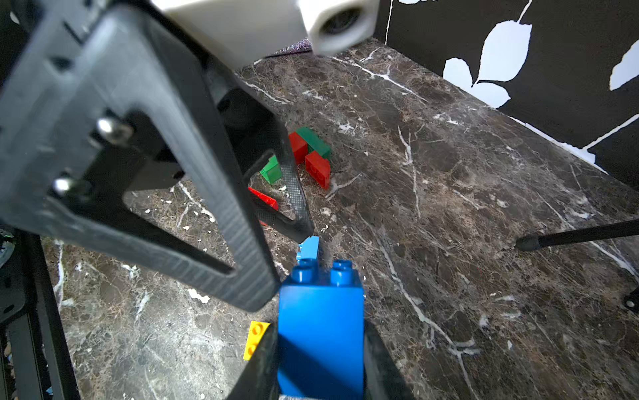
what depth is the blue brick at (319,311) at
0.080 metres.
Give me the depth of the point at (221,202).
0.067 metres.
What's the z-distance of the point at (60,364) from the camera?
0.246 metres.
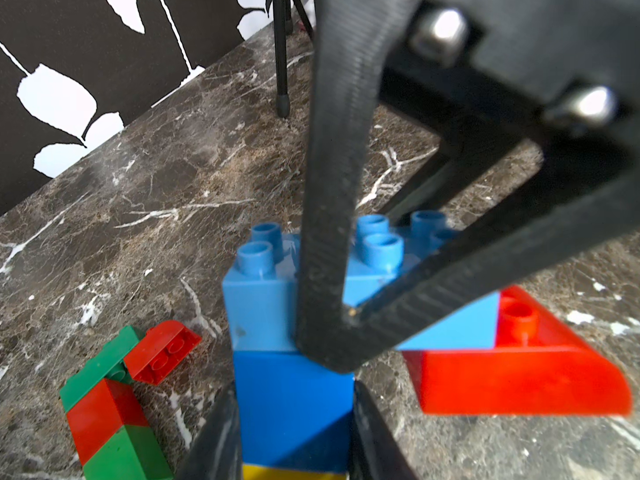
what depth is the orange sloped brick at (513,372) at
0.074 metres.
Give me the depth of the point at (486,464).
0.190 metres.
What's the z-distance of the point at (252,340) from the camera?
0.073 metres.
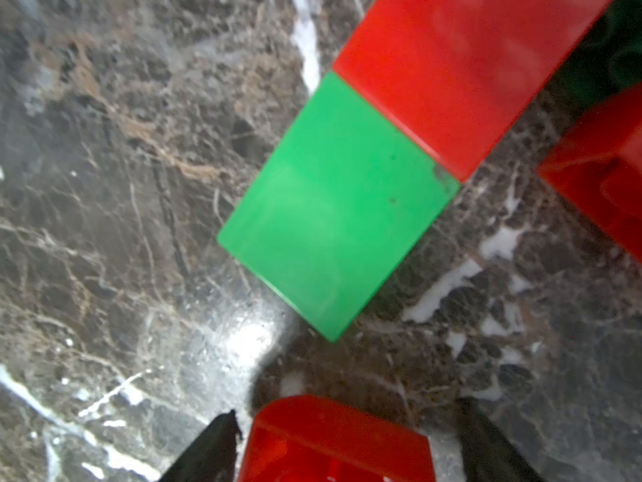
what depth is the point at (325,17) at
0.088 metres.
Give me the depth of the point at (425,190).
0.057 metres.
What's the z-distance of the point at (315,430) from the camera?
0.082 metres.
